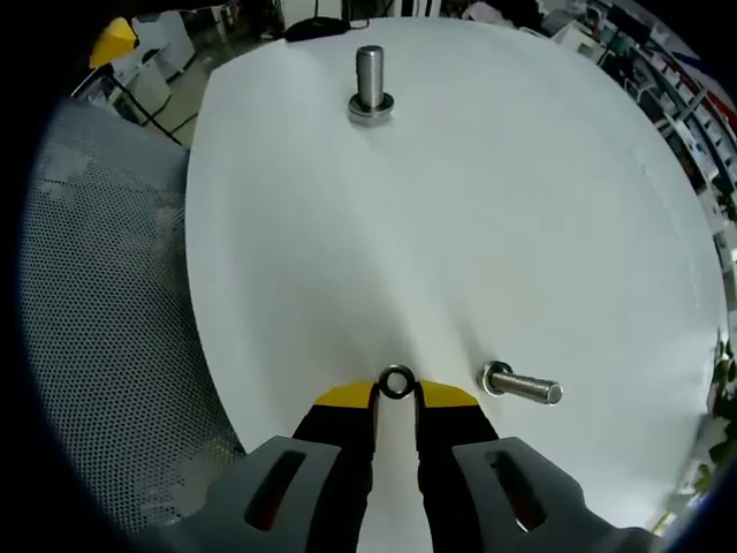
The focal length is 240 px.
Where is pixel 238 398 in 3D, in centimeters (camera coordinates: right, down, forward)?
(-9.2, 7.8, 11.8)

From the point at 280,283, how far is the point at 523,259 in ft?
0.51

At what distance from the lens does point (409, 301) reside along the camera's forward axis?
137 millimetres

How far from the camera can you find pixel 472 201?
0.507 ft

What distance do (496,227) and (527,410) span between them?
12.4cm

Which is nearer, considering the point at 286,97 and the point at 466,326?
the point at 466,326

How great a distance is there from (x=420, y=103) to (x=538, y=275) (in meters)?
0.18

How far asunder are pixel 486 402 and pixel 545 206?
5.87 inches

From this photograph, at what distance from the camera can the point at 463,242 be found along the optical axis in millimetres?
146

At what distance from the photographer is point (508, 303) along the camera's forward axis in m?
0.14

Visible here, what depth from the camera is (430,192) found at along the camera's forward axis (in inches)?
6.11

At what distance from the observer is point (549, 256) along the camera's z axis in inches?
5.74

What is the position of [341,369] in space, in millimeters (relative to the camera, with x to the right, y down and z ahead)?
(-24, 52, 126)

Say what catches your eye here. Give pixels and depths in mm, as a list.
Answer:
- white table [483, 207]: 153 mm
- upright stud [369, 83]: 135 mm
- washer [396, 381]: 124 mm

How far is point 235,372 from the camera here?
0.12 m

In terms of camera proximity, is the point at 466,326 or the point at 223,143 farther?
the point at 223,143

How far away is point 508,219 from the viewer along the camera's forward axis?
15.2 centimetres

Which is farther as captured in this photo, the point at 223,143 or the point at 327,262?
the point at 223,143
